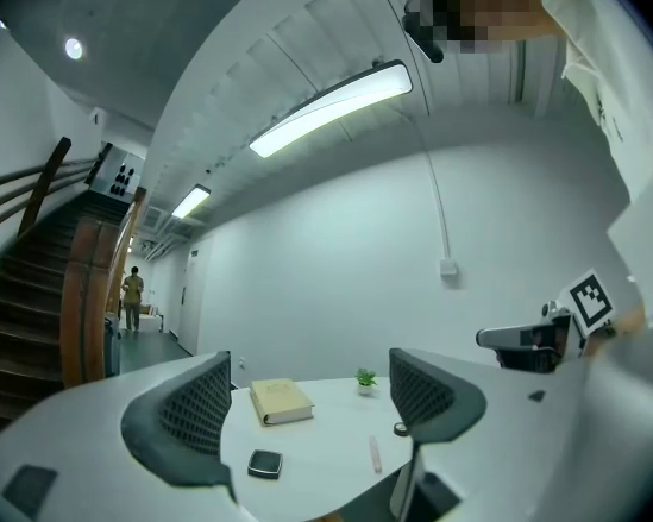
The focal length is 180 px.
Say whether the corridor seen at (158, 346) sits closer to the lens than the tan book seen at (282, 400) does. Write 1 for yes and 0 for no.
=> 0
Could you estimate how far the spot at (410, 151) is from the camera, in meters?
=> about 1.190 meters
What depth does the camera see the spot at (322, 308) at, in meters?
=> about 1.299 meters
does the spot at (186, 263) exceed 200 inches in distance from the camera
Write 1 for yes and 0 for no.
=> 0
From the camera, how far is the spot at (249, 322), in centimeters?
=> about 170.2 centimeters
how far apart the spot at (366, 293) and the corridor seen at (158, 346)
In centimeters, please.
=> about 386.6 centimeters
